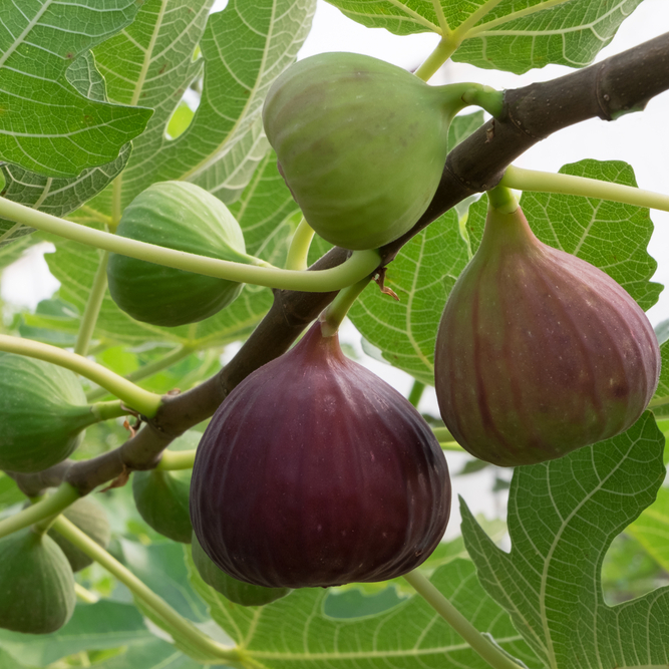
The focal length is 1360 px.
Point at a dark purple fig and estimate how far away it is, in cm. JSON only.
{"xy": [317, 474], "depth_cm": 25.9}
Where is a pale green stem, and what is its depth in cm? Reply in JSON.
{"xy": [180, 257], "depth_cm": 27.2}
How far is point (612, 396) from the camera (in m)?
0.256
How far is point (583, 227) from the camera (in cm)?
32.2
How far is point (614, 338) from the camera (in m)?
0.257
